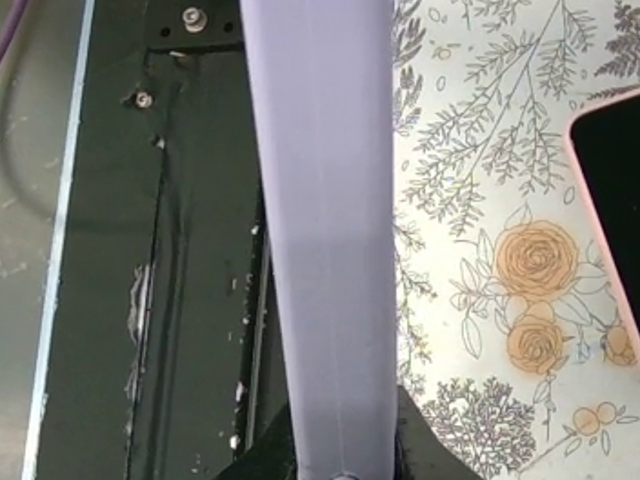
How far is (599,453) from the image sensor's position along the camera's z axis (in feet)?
1.03

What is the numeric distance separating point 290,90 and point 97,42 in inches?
16.55

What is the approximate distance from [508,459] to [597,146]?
0.15 m

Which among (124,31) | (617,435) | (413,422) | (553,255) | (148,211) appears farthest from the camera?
(124,31)

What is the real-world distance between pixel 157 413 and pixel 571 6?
30.4cm

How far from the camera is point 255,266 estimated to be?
0.39 meters

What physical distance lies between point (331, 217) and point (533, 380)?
287 millimetres

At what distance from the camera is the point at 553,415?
32.4cm

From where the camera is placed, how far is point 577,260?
1.108ft

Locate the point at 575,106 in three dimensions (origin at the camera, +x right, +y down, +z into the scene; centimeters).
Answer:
(12.7, -6.6, 35.6)

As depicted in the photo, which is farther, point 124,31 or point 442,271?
point 124,31

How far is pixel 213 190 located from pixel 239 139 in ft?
0.10

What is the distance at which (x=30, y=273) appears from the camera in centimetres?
42.8

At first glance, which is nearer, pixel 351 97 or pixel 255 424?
pixel 351 97

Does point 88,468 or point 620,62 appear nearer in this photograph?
point 620,62

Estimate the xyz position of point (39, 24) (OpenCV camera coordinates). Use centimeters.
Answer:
(-17.7, -13.5, 47.1)

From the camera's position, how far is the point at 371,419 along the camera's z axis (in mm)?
82

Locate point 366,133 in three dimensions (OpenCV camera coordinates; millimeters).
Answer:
(4, -10, 67)

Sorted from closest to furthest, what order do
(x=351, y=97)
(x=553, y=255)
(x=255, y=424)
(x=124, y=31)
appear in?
1. (x=351, y=97)
2. (x=553, y=255)
3. (x=255, y=424)
4. (x=124, y=31)

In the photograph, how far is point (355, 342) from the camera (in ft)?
0.26

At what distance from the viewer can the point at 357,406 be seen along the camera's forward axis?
0.268 feet

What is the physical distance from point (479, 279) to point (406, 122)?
0.304ft

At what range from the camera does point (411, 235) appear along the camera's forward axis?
365 millimetres
